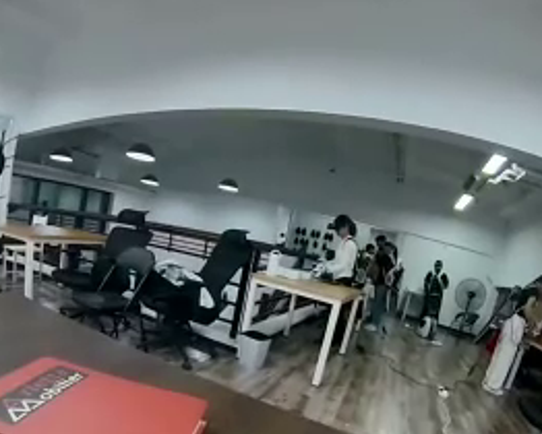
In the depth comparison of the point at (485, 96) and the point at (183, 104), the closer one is the point at (485, 96).
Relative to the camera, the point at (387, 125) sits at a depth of 2.32 meters.
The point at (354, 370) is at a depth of 2.58 meters.
